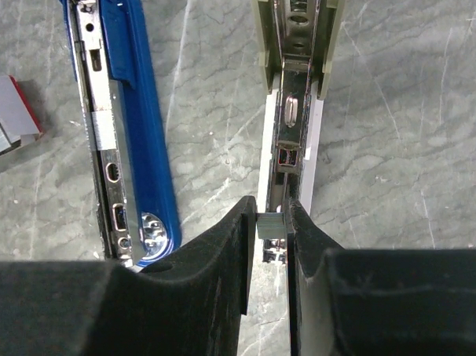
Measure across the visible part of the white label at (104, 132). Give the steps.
Physical span ≈ 1.9 cm
Edges: (101, 110), (107, 149)
Apparent span = √((107 - 101)² + (149 - 110)²) = 39 px
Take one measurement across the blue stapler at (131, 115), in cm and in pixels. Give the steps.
Physical span ≈ 3.7 cm
Edges: (86, 125), (159, 109)
Apparent span = √((159 - 86)² + (125 - 109)²) = 75 px
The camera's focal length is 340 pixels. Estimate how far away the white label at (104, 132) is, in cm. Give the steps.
Depth = focal length × physical span / apparent span = 340 × 1.9 / 39 = 16.6 cm
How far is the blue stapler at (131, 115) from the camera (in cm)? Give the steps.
Depth = focal length × physical span / apparent span = 340 × 3.7 / 75 = 16.8 cm
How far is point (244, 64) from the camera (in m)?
0.187
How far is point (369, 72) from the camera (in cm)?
18.3
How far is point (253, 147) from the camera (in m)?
0.193
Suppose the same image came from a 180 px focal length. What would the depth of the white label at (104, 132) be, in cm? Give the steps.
Depth = focal length × physical span / apparent span = 180 × 1.9 / 39 = 8.8 cm
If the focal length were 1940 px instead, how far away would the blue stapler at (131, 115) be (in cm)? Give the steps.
Depth = focal length × physical span / apparent span = 1940 × 3.7 / 75 = 95.7 cm
